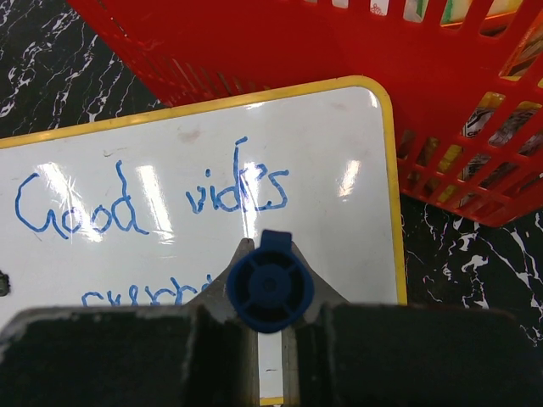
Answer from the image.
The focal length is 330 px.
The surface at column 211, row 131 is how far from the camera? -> about 19.2 centimeters
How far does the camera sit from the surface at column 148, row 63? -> about 31.0 centimeters
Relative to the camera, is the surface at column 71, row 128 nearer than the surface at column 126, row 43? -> yes
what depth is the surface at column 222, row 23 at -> about 20.3 centimeters
